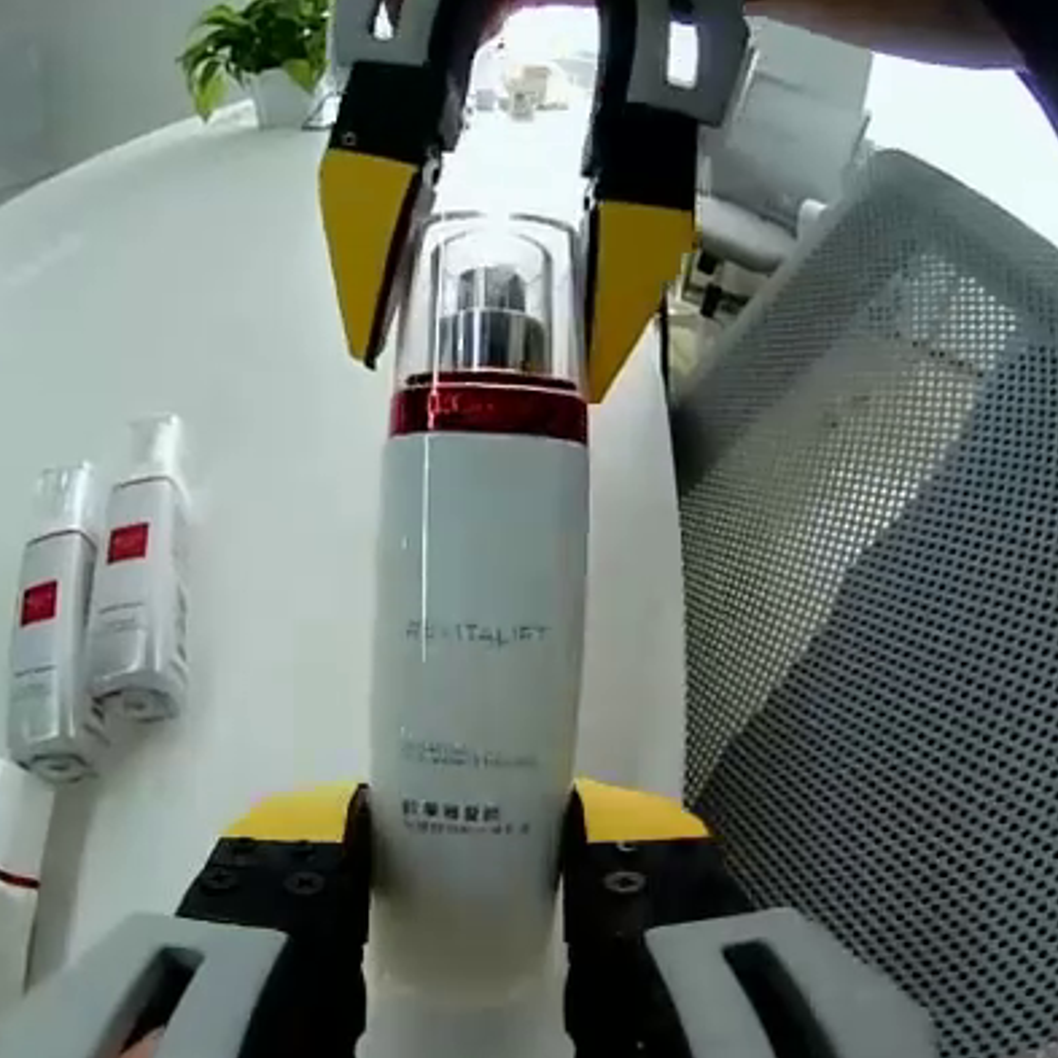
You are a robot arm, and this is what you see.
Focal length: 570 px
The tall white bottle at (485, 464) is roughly 4 centimetres across.
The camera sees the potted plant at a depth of 74 centimetres.
